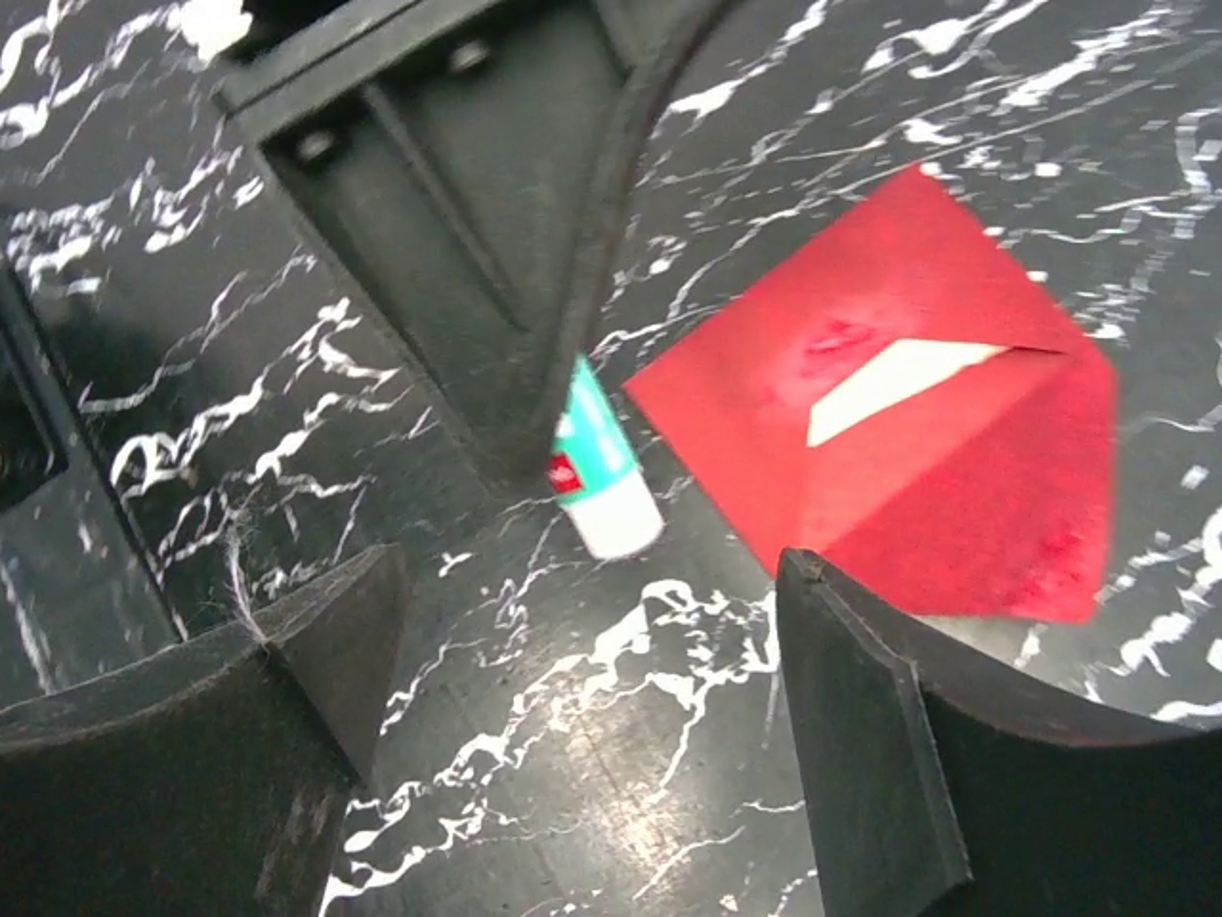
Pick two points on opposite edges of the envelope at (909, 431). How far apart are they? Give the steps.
Actual span ≈ 18.2 cm
Edge pixels: (781, 265), (1055, 619)
Span in pixels = √((1055 - 781)² + (619 - 265)²) = 448 px
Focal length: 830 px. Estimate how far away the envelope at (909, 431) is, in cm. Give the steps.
Depth = focal length × actual span / span in pixels = 830 × 18.2 / 448 = 33.7 cm
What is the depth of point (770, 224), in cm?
37.4
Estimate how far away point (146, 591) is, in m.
0.397
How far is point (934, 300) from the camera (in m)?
0.353
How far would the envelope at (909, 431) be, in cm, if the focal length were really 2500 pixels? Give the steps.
Depth = focal length × actual span / span in pixels = 2500 × 18.2 / 448 = 101.6 cm
